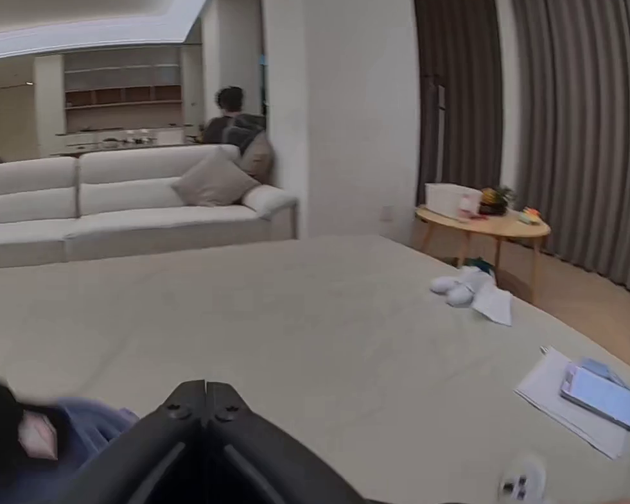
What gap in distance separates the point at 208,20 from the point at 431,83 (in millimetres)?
2552

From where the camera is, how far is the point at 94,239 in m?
1.685

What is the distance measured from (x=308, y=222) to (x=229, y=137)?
1.029 meters

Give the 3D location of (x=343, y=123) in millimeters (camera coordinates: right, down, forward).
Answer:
(182, -702, 1975)

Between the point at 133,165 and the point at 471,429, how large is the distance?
2.396 m

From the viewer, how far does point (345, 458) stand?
0.393 m

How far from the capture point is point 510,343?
63.7 cm

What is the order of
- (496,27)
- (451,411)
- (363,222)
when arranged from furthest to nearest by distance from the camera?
(496,27) → (363,222) → (451,411)

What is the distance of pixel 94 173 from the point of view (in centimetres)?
208.6

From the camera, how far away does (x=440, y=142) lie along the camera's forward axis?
3598 mm

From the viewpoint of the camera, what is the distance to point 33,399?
38.0cm

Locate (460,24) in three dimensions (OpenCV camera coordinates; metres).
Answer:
(1.577, -2.117, 3.029)

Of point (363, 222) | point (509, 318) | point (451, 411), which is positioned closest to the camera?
point (451, 411)

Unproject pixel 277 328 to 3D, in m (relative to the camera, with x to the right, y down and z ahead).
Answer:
(-0.065, 0.141, 0.666)

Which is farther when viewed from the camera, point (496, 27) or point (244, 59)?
point (244, 59)

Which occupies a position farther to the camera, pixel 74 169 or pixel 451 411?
pixel 74 169

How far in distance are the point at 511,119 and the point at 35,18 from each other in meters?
5.546

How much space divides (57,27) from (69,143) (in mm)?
1891

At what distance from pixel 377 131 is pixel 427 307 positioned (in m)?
1.562

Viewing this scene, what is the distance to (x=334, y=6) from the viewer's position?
5.762ft

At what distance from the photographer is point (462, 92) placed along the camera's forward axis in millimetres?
3278

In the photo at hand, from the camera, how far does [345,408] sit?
479mm
